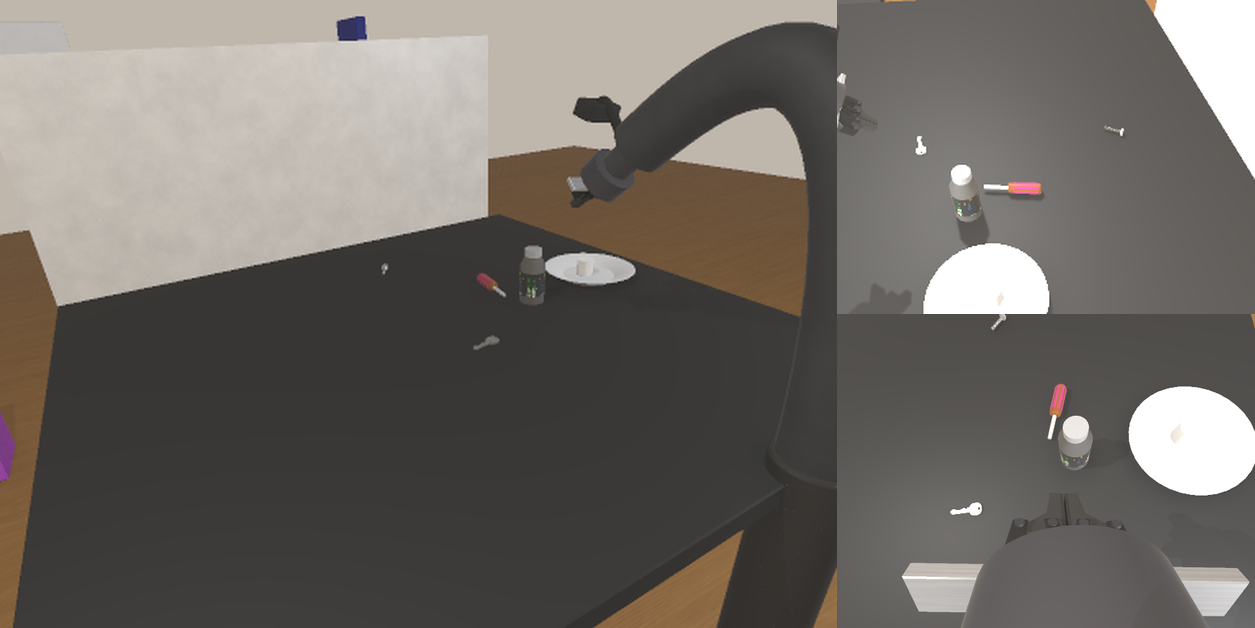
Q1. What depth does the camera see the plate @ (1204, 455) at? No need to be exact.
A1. About 31 centimetres.

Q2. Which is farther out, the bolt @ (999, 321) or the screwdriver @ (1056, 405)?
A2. The bolt.

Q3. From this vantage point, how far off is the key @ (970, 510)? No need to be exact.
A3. About 33 centimetres.

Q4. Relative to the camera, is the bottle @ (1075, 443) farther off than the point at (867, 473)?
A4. No.

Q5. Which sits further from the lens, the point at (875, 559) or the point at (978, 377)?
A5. The point at (978, 377).

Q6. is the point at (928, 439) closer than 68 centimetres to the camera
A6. Yes.

